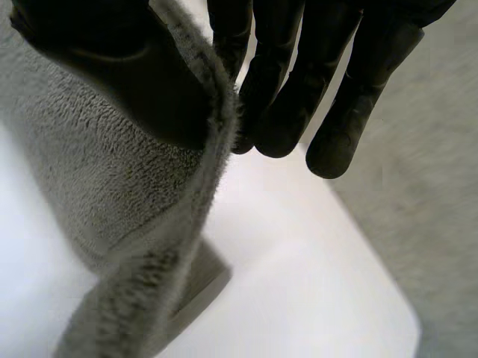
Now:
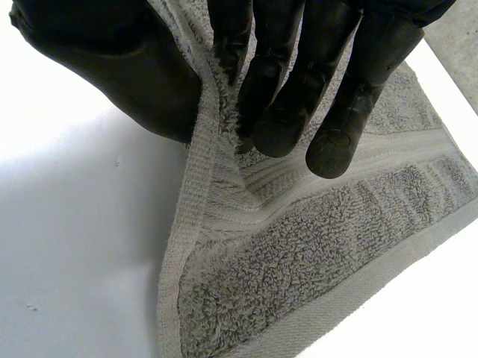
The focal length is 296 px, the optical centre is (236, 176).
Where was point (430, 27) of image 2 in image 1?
hidden
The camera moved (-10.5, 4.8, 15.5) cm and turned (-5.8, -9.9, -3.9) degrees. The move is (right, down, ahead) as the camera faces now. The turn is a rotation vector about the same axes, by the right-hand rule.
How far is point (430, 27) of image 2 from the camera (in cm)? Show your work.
Same point in image 1: hidden, so can't triangulate
Estimated depth: about 56.3 cm
